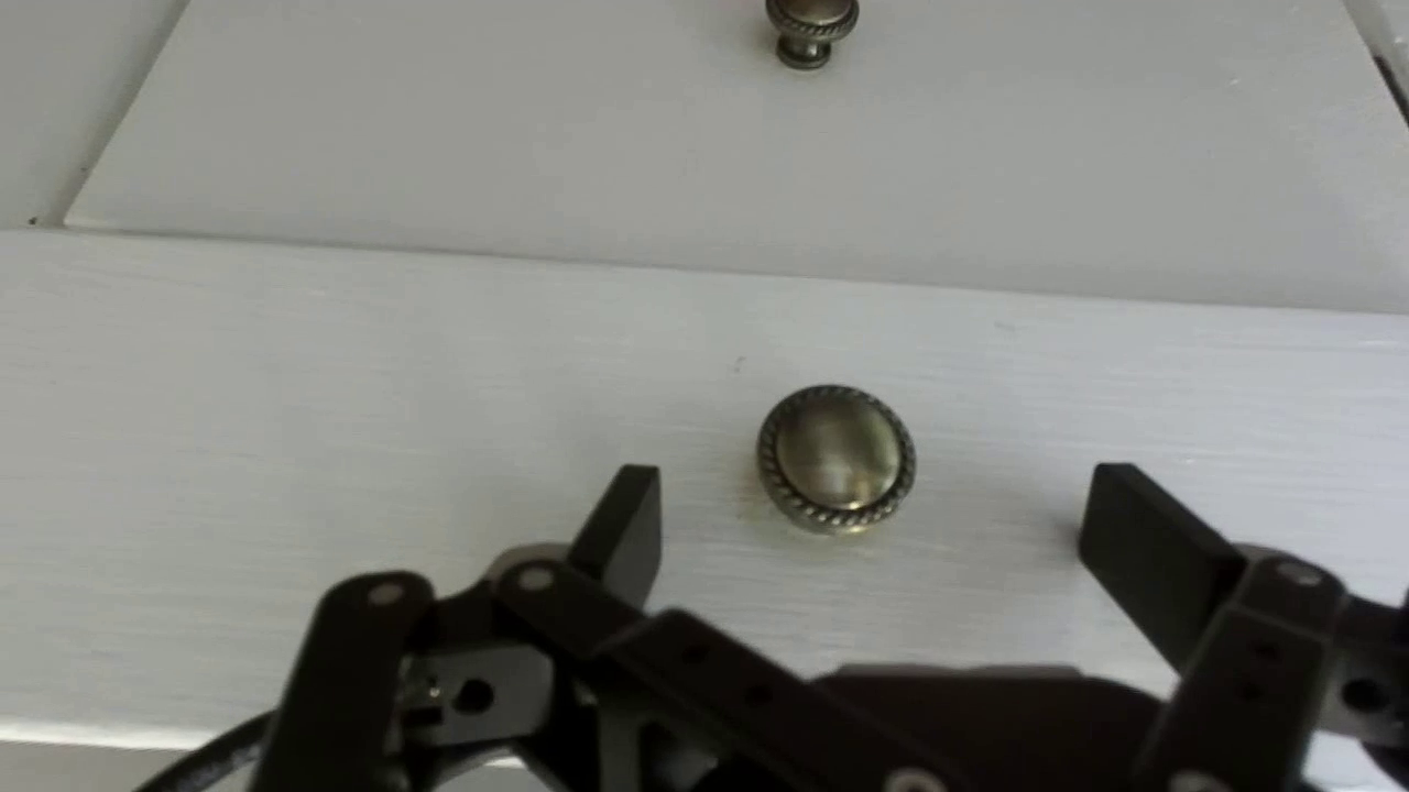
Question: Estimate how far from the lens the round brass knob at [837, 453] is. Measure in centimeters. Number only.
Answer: 17.4

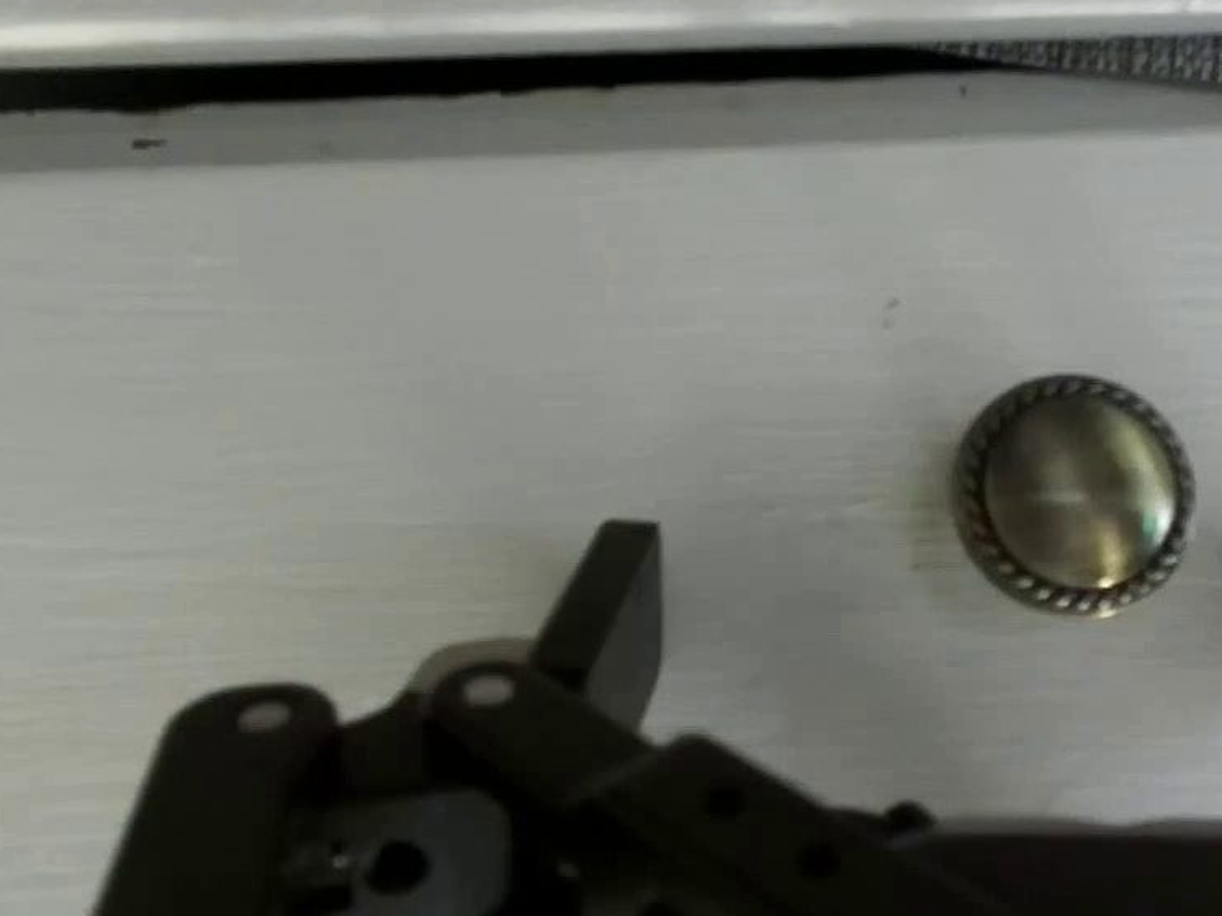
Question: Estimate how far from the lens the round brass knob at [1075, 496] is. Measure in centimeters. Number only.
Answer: 15.2

